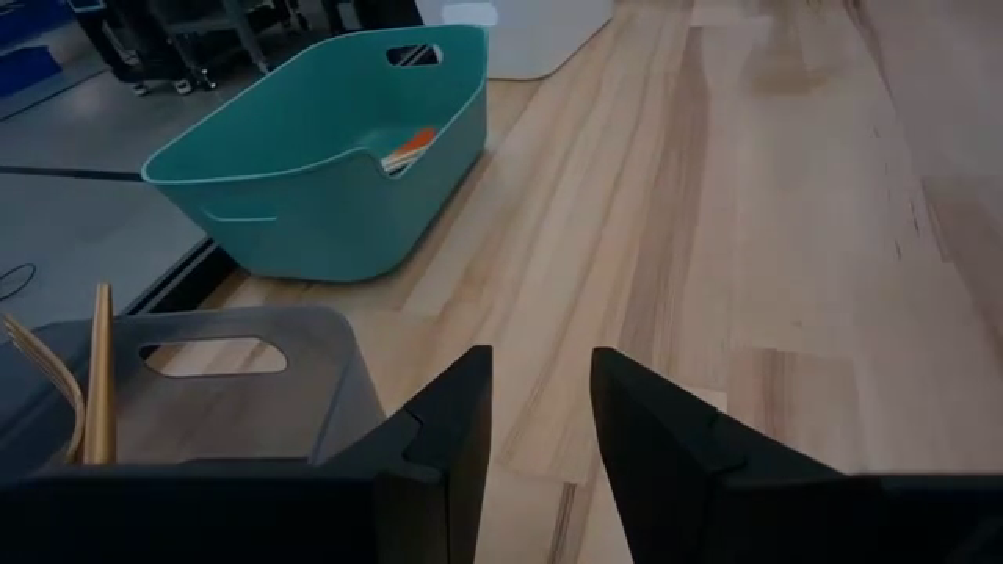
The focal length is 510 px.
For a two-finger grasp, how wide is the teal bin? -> ~20.9 centimetres
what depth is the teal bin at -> ~24.0 centimetres
